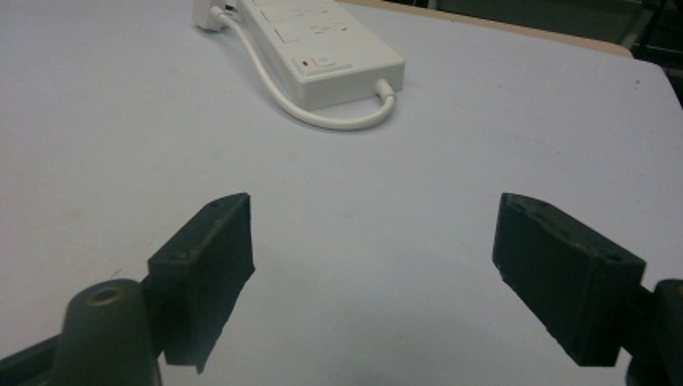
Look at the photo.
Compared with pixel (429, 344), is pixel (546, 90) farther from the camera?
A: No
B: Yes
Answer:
B
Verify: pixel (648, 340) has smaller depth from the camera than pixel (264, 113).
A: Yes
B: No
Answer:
A
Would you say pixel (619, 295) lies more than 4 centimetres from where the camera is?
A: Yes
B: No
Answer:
A
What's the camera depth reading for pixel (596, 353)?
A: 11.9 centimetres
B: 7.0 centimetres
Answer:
B
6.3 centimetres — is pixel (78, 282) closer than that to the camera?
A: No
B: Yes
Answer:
A
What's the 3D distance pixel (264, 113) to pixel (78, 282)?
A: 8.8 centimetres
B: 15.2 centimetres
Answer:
B
